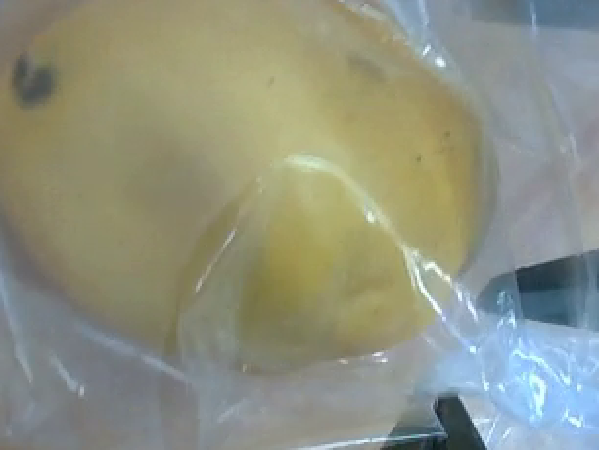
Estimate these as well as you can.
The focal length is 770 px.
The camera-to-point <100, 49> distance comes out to fifteen centimetres.
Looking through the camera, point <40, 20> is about fourteen centimetres away.
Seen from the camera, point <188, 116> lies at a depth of sixteen centimetres.
